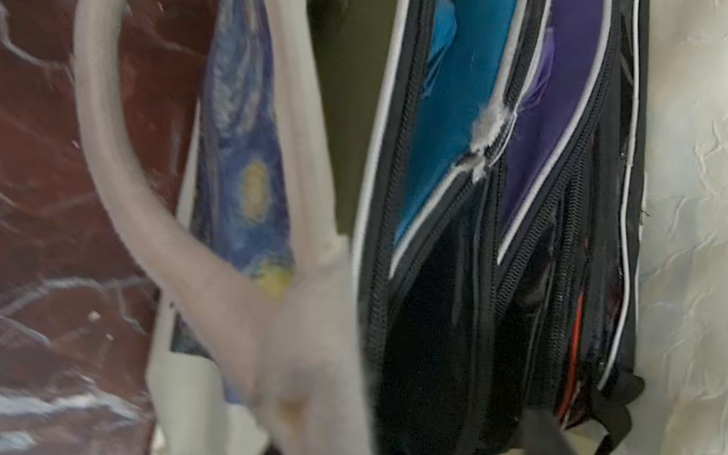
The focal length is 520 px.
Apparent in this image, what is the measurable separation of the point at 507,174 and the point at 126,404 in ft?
0.757

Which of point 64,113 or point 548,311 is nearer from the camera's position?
point 548,311

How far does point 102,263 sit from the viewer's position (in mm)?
290

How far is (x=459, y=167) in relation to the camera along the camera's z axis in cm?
18.6

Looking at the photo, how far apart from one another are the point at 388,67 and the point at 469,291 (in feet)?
0.325

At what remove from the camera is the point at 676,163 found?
10.62 inches

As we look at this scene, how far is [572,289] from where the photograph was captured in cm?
25.0

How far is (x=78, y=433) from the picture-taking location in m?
0.293

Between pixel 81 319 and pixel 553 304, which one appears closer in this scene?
pixel 553 304

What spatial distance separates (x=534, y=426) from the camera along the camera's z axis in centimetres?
9.0

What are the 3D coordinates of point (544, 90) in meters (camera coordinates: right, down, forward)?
(0.083, -0.058, 0.222)

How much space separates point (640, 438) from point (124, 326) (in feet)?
0.931

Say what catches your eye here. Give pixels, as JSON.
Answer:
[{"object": "white rope handle", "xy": [99, 14]}]

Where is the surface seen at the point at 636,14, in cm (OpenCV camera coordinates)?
(15.3, -11.1, 26.1)

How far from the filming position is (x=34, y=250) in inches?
10.76

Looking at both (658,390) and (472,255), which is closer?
(472,255)

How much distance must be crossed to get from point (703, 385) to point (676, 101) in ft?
0.461

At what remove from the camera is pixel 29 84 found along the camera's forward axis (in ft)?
0.866
